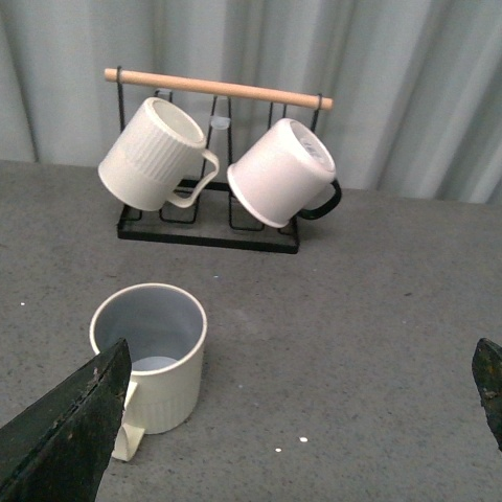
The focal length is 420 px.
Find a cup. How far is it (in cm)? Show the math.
Position in the image: (160, 319)
Edges: (139, 285), (167, 430)
Size in pixels = sqrt((167 - 139)**2 + (430 - 285)**2) = 148 px
Real size ~ 11.7 cm
Distance = focal length * real size / size in pixels = 420 * 11.7 / 148 = 33.2 cm
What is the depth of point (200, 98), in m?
0.493
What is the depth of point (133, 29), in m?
0.502
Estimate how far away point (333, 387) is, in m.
0.390
